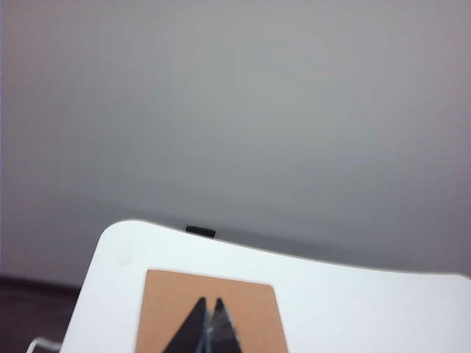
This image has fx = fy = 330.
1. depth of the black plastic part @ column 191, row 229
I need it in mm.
Depth: 973 millimetres.
